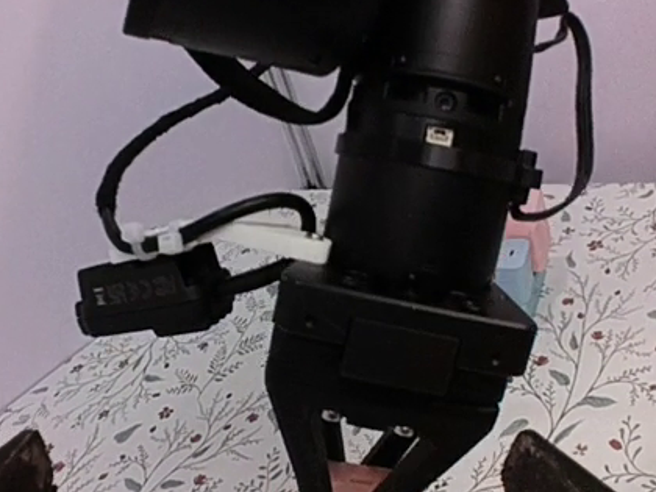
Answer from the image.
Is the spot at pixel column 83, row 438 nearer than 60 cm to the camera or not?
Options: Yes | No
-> Yes
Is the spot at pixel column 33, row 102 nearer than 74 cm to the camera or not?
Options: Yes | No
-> Yes
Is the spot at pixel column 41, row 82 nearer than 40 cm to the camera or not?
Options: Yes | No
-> No
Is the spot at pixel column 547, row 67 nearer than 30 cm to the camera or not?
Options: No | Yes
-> No
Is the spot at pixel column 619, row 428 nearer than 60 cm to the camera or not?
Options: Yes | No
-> Yes
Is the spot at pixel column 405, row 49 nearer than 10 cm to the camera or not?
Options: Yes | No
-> No
